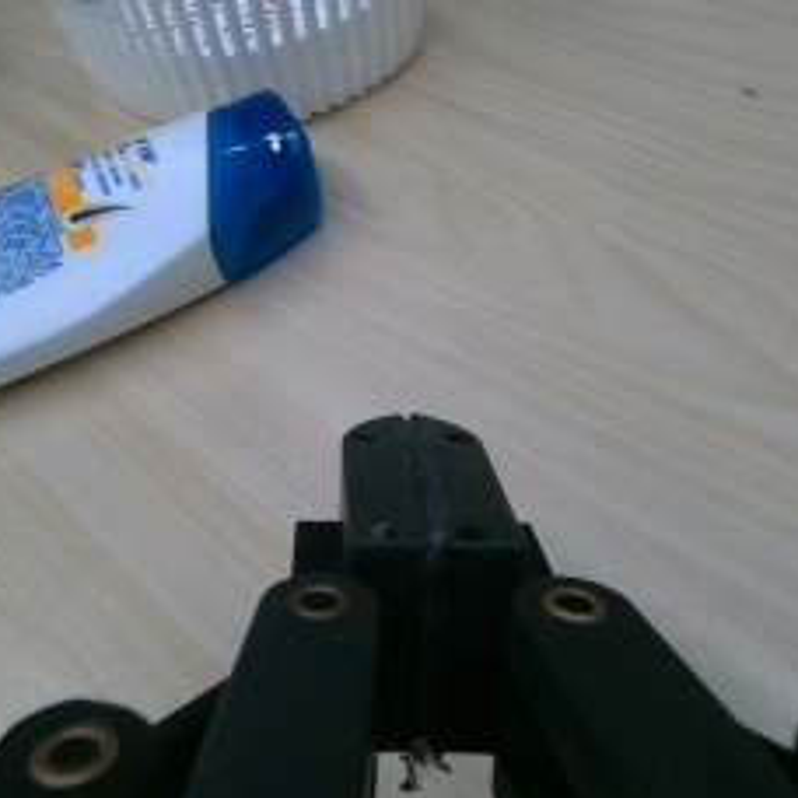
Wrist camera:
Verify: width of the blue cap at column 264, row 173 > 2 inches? no
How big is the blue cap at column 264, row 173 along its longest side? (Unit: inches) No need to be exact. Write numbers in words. two inches
